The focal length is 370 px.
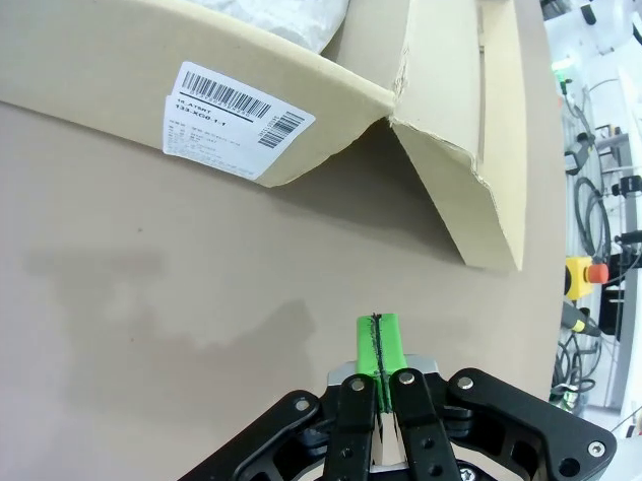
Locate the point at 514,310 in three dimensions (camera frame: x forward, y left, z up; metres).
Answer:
(0.324, -0.190, -0.068)

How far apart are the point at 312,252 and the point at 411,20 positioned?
146mm

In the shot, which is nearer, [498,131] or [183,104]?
[183,104]

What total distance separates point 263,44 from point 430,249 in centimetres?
21.6

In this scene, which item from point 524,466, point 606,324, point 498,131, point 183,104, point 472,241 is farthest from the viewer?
point 606,324

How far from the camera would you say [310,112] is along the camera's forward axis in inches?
4.78

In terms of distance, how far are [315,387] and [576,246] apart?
2.366 ft

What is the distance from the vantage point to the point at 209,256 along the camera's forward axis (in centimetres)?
19.7

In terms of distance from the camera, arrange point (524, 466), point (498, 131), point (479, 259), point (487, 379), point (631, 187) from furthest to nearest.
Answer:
point (631, 187) > point (498, 131) > point (479, 259) > point (487, 379) > point (524, 466)

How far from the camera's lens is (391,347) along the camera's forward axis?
0.418 ft

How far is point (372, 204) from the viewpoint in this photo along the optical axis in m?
0.252

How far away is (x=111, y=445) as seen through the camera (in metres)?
0.157

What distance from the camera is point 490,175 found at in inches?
11.82

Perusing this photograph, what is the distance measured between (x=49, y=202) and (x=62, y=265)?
34 mm

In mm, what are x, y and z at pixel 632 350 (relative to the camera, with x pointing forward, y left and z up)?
(650, -774, -270)

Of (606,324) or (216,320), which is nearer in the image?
(216,320)

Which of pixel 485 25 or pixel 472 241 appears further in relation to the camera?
pixel 485 25

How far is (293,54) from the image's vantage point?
0.095 meters

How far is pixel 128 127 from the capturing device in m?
0.155

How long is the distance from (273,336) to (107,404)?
0.105m

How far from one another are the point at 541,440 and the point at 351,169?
20.4 cm

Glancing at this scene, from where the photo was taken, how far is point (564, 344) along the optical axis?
584 millimetres

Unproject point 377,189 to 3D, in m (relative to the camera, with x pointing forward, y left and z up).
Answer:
(0.255, -0.039, 0.036)
